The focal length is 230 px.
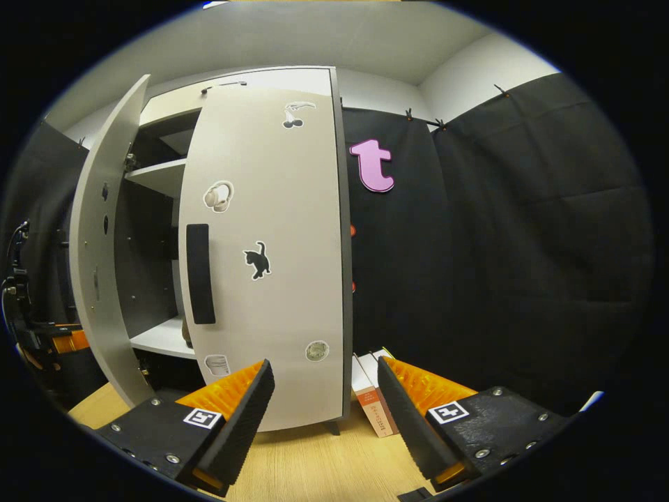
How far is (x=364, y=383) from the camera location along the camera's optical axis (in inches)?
15.32

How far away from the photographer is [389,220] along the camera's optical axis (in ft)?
3.02

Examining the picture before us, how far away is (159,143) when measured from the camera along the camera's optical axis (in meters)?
0.45

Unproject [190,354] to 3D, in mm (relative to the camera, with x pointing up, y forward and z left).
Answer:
(-246, 346, 298)

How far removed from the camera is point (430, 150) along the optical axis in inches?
38.73

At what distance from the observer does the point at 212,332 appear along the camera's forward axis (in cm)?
27.9

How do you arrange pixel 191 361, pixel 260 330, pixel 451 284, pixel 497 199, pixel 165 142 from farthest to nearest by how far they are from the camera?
pixel 451 284, pixel 497 199, pixel 191 361, pixel 165 142, pixel 260 330

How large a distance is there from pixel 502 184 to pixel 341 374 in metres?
1.02

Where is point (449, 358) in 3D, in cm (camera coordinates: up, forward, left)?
(-61.7, 90.9, -60.1)

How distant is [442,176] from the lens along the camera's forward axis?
979mm

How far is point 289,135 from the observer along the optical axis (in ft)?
1.12

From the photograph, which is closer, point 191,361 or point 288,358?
point 288,358

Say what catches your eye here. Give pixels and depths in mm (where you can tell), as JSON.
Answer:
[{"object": "wooden table", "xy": [299, 467]}, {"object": "white shelf", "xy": [159, 340], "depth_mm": 372}]

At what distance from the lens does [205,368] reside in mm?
269

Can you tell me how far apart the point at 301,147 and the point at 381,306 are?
2.505ft

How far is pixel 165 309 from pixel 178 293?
94mm

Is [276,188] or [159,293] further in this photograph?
[159,293]

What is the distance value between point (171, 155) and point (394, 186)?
90.8 centimetres
